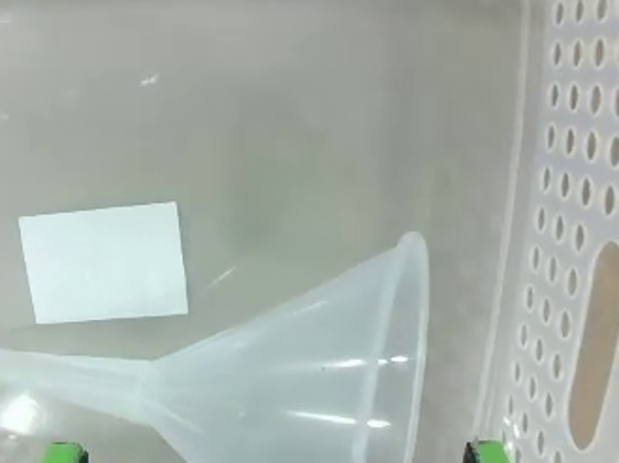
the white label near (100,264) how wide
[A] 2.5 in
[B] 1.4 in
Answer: [B] 1.4 in
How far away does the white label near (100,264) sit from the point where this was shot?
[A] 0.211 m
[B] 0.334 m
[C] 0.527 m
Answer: [A] 0.211 m
